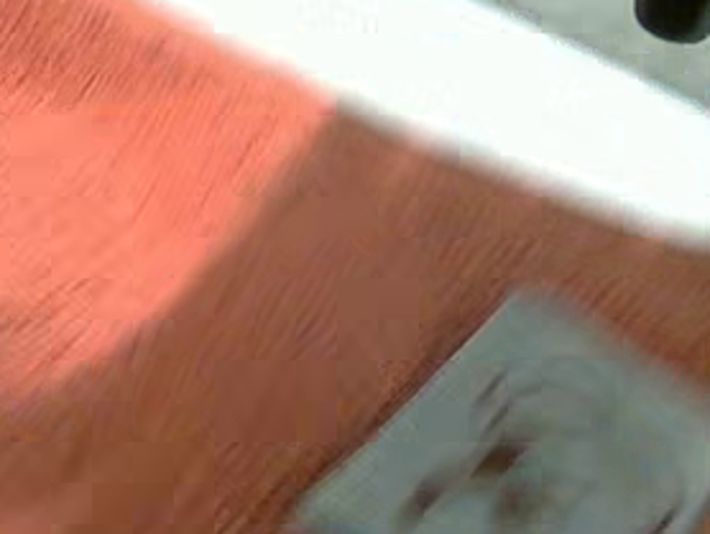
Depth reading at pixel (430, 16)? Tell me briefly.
Around 0.471 metres.
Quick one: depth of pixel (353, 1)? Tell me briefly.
0.458 metres.
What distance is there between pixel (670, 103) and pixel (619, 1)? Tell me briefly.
approx 0.056 metres
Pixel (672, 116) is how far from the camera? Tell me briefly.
About 0.472 metres from the camera.
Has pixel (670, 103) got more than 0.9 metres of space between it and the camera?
No
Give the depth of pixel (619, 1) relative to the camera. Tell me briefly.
Approximately 0.489 metres.
